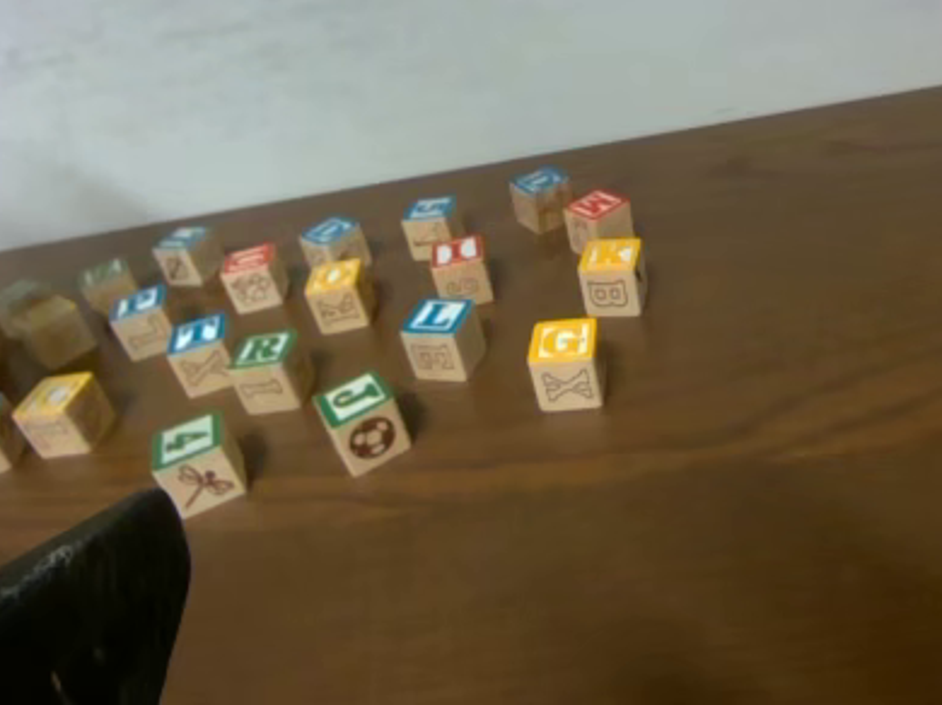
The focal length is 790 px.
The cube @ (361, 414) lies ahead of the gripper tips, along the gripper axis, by 0.211m.
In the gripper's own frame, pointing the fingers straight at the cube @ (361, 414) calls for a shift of 0.090m left and 0.129m down.
